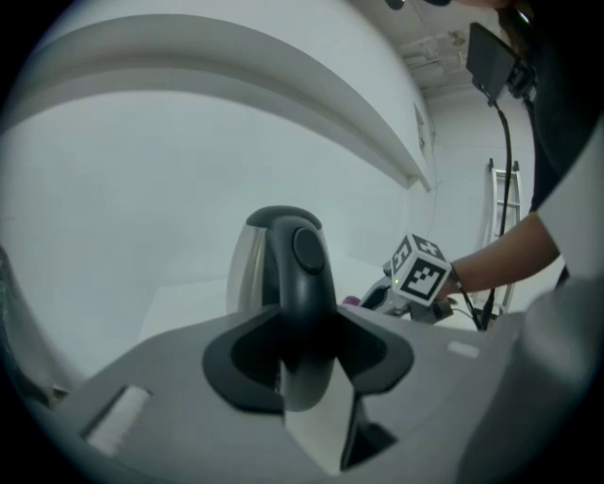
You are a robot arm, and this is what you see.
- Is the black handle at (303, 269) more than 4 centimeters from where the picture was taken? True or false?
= true
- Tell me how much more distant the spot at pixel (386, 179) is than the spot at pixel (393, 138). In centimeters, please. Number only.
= 24.2
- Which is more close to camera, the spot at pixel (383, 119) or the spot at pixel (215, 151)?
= spot at pixel (215, 151)
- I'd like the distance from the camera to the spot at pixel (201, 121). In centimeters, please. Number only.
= 25.0
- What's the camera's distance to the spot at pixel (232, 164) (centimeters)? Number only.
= 32.8
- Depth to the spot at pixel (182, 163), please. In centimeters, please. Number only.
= 26.5
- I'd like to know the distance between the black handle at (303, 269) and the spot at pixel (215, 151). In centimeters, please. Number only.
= 38.9
